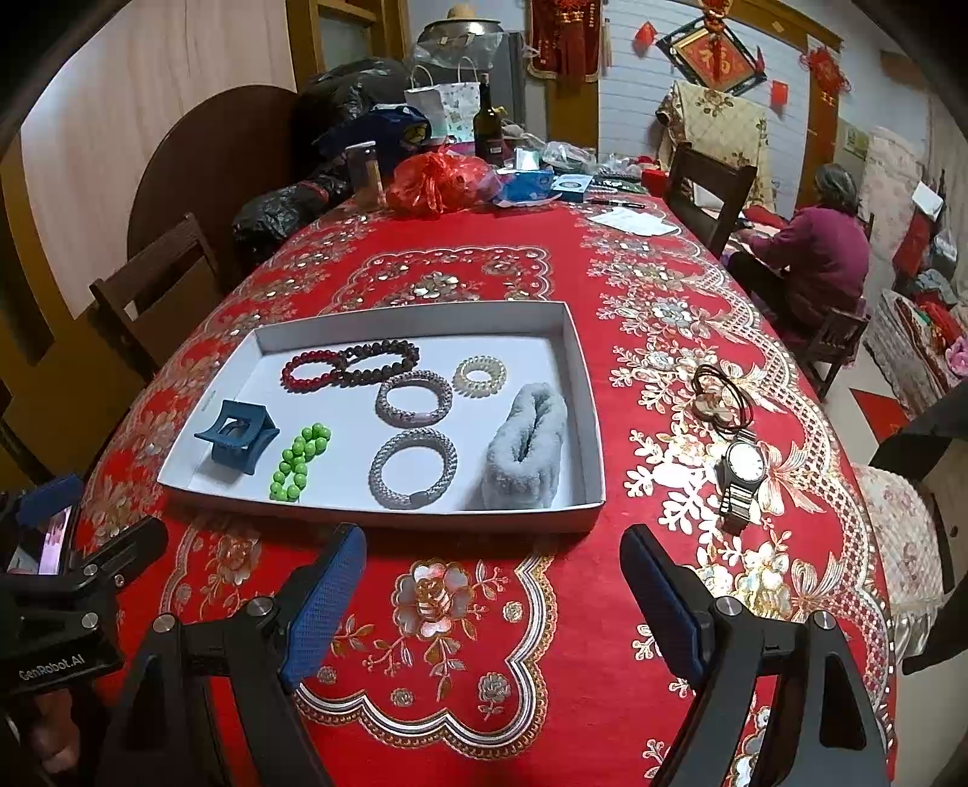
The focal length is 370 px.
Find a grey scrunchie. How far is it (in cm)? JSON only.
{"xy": [522, 465], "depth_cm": 19.0}
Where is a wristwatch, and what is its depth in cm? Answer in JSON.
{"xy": [741, 471], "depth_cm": 21.5}
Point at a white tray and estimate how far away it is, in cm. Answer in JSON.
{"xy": [532, 334], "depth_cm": 34.4}
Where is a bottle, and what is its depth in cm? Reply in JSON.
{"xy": [489, 140], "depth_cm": 76.4}
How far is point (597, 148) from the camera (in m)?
2.053
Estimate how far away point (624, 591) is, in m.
0.186
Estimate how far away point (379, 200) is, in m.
0.748
